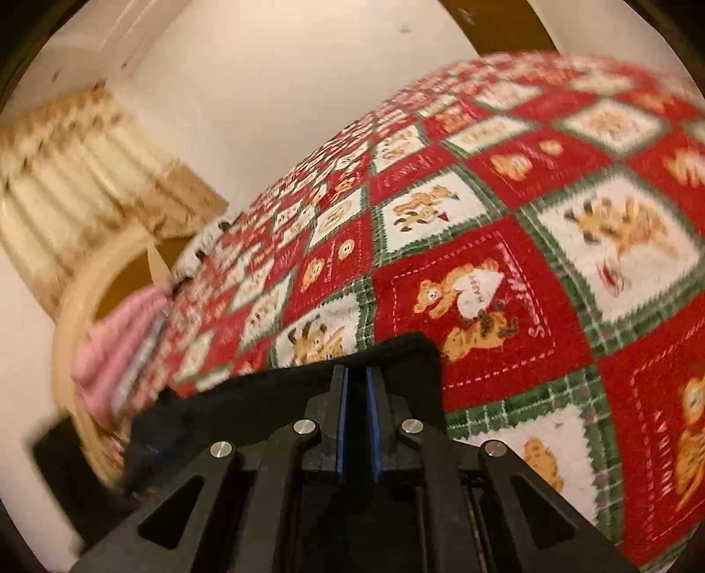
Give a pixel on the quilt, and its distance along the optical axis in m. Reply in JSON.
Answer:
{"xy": [528, 264], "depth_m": 0.110}

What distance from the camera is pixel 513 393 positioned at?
88mm

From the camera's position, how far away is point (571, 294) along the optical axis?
8.9 cm

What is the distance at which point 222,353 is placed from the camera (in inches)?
11.45

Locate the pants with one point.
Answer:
(264, 396)

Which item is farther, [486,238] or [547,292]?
[486,238]

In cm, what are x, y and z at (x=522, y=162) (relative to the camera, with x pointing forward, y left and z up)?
(15.0, -12.1, 10.3)

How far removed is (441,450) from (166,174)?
7.047ft

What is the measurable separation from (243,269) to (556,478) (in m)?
0.529

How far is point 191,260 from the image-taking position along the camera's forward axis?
3.603 ft

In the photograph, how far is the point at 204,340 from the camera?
36.5cm

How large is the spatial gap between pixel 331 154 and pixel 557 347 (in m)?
0.806

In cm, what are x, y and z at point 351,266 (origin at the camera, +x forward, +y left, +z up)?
(20.2, 0.3, 2.8)

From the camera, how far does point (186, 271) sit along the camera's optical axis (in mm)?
1067

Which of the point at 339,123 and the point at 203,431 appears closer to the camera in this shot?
the point at 203,431

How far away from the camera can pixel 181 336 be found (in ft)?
1.676

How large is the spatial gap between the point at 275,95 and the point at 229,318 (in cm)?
216.5

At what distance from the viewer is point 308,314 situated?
0.198 metres

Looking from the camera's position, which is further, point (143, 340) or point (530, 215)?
point (143, 340)
